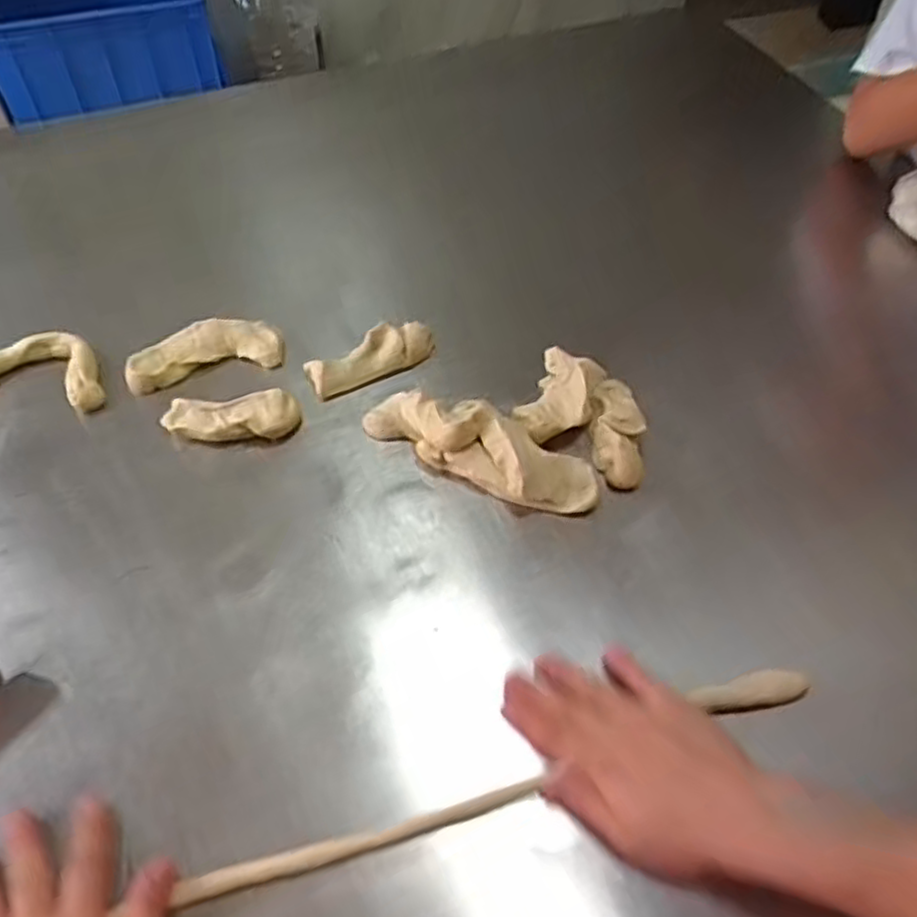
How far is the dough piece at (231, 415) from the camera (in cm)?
66.3
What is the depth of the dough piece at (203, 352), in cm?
71.3
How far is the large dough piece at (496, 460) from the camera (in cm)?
63.0
